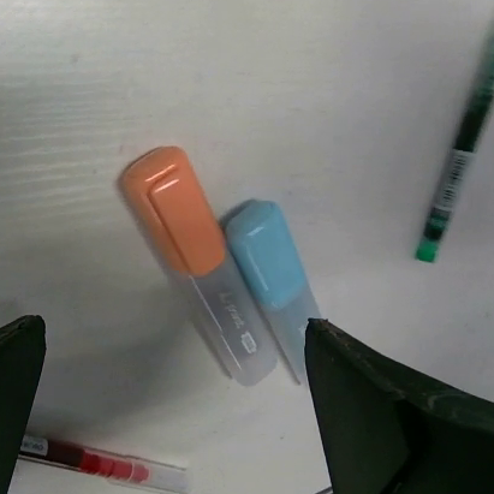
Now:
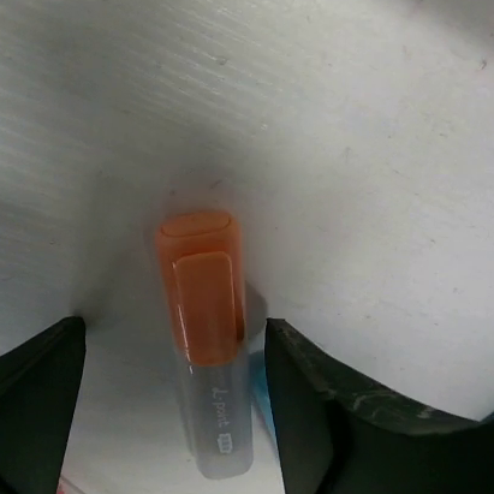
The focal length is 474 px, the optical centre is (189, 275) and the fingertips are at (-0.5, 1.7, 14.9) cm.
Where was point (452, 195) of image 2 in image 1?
[291, 69]
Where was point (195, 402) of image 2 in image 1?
[210, 315]
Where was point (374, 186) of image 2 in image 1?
[231, 93]
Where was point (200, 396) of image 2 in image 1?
[212, 307]
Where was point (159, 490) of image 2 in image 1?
[220, 425]
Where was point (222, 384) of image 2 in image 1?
[225, 286]
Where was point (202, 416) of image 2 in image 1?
[221, 325]
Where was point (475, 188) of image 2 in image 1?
[303, 55]
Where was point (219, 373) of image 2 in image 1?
[218, 276]
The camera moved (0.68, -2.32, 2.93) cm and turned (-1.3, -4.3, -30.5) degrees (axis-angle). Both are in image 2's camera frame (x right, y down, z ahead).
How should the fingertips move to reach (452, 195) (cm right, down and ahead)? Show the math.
Same point in image 1: (291, 69)
Lens distortion: small
Corrected for the turn = (291, 69) rotated by (1.3, 4.3, 30.5) degrees = (426, 144)
Shift in y = 144 - 195 = -51 px
Pixels from centre = 144 - 275 = -131 px
Depth = (focal length * move down - pixels from centre * move ahead) / shift = (474 * (-2.32) - (-131) * 2.93) / (-51) = (-1099.68 - (-383.83)) / (-51) = -715.85 / (-51) = 14.0 cm
Right of the camera = (x - centre x) * depth / focal length = (452 - 189) * 14.0 / 474 = 7.8 cm
Down from the camera = (y - centre y) * depth / focal length = (195 - 275) * 14.0 / 474 = -2.4 cm
From the fingertips = (right, down, depth) - fingertips = (7.8, -2.4, 14.0) - (-0.5, 1.7, 14.9) = (8.3, -4.1, -0.9) cm
Between the fingers? no
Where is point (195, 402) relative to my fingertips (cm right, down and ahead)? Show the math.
Same point in image 1: (210, 315)
Lens distortion: small
Corrected for the turn = (210, 315) rotated by (1.3, 4.3, 30.5) degrees = (224, 319)
Shift in y = 319 - 402 = -83 px
Pixels from centre = 319 - 275 = 44 px
Depth = (focal length * move down - pixels from centre * move ahead) / shift = (474 * (-2.32) - 44 * 2.93) / (-83) = (-1099.68 - 128.92) / (-83) = -1228.6 / (-83) = 14.8 cm
Right of the camera = (x - centre x) * depth / focal length = (195 - 189) * 14.8 / 474 = 0.2 cm
Down from the camera = (y - centre y) * depth / focal length = (402 - 275) * 14.8 / 474 = 4.0 cm
From the fingertips = (right, down, depth) - fingertips = (0.2, 4.0, 14.8) - (-0.5, 1.7, 14.9) = (0.7, 2.3, -0.1) cm
Between the fingers? maybe
